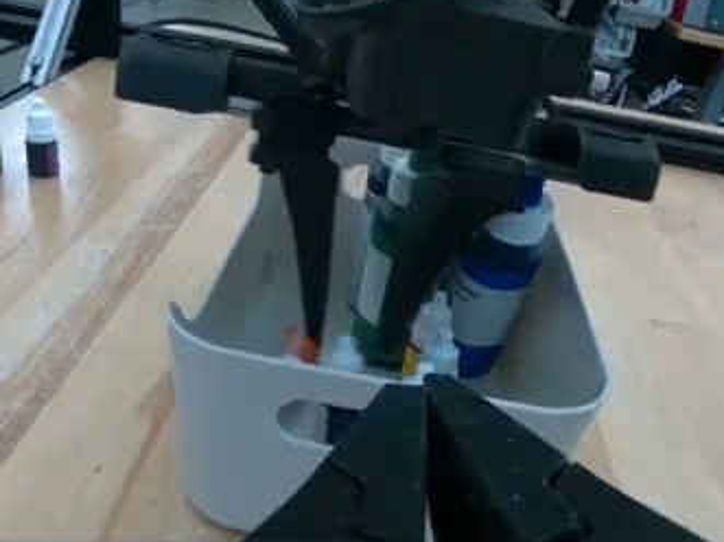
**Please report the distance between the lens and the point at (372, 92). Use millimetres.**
193 millimetres.

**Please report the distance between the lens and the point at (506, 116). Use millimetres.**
190 millimetres.

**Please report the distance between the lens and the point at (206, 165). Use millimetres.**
512 millimetres.

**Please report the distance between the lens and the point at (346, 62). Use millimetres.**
206 millimetres.

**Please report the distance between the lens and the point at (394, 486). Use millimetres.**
70 millimetres.

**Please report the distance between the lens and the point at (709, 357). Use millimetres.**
399 millimetres.

